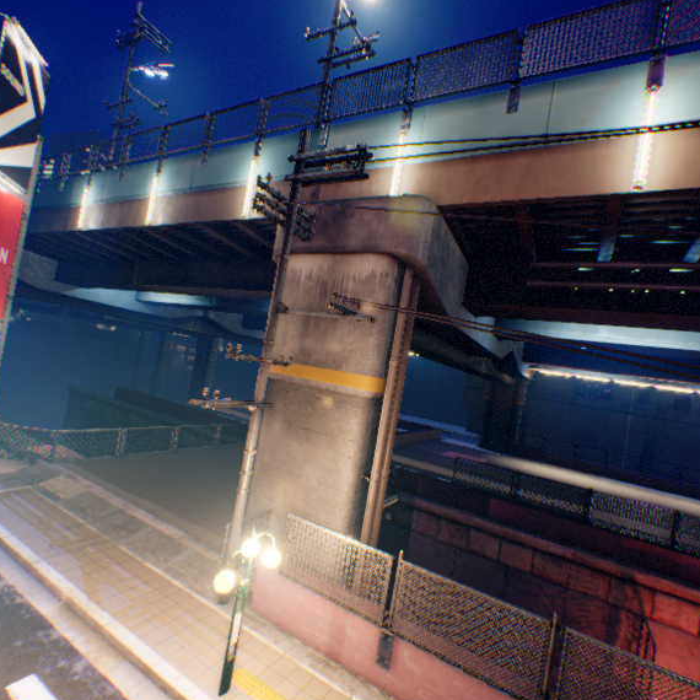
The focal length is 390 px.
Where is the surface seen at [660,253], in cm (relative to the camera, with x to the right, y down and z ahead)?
(776, -241, 1003)

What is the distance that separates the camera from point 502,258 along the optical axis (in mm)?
11891

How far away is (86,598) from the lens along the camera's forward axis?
7.32m

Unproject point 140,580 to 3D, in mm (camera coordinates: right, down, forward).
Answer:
(-4473, 4912, 8175)

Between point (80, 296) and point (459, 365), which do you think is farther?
point (80, 296)

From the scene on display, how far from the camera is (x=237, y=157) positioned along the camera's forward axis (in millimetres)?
12996

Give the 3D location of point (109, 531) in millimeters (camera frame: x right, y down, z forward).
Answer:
(-6218, 4687, 9939)

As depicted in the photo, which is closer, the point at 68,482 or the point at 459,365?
the point at 68,482

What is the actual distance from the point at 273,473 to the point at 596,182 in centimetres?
952

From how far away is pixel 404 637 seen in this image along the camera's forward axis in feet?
20.0

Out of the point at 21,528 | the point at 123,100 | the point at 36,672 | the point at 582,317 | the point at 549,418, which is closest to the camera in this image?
the point at 36,672

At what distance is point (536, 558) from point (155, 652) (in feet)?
44.1

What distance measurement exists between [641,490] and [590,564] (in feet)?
65.3

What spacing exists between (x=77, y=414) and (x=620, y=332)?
3630 centimetres

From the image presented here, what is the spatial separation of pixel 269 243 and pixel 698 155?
1165cm

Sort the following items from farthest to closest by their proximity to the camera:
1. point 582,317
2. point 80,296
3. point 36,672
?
point 80,296
point 582,317
point 36,672

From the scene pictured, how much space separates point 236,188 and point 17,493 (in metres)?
11.3

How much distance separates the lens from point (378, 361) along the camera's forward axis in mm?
8967

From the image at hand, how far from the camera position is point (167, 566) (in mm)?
8787

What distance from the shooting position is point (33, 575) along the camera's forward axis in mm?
8009

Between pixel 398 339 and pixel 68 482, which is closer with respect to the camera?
pixel 398 339

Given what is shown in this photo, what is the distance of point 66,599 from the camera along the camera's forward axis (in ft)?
24.1

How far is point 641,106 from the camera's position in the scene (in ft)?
25.0
